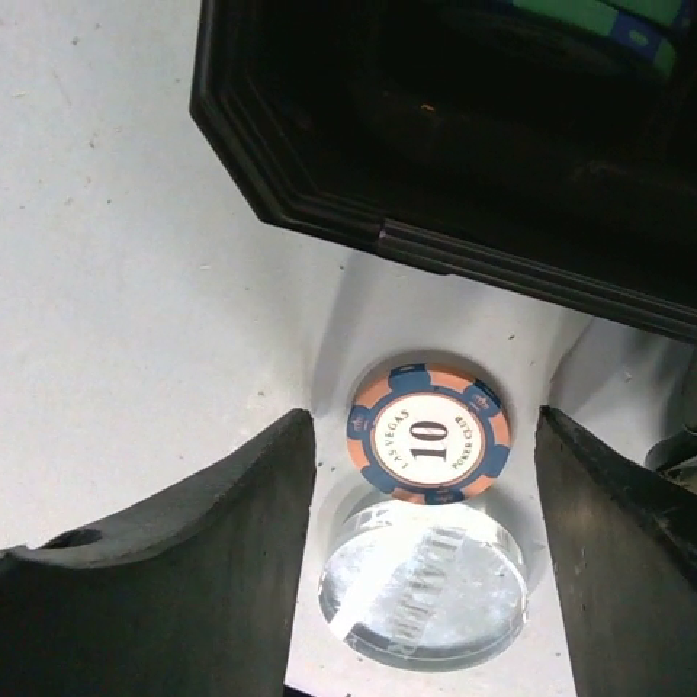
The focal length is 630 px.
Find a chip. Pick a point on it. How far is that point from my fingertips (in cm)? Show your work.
Where the fingertips would meet: pixel (424, 423), depth ≈ 14.9 cm
Chip: pixel (427, 417), depth ≈ 14.9 cm
Forward = object depth − fingertip depth = 14.9 − 14.9 = 0.0 cm
Right of the fingertips ≈ 0.1 cm
Down from the fingertips ≈ -0.1 cm
Straight-line distance = √(forward² + right² + down²) = √(0.0² + 0.1² + (-0.1)²) = 0.1 cm
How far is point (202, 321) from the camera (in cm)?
14.6
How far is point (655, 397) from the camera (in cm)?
14.6
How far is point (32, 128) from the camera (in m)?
0.129
